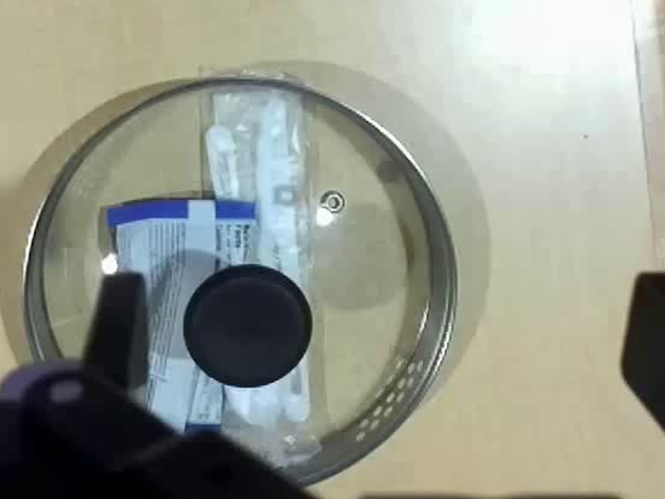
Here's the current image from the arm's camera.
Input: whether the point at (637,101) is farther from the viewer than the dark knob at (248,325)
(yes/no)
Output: Yes
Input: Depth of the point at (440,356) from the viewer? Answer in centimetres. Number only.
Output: 44.4
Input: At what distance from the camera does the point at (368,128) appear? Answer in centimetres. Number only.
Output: 42.9
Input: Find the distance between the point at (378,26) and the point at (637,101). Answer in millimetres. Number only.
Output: 136
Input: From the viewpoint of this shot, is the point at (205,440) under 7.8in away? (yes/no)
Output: Yes
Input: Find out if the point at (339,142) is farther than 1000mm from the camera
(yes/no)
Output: No
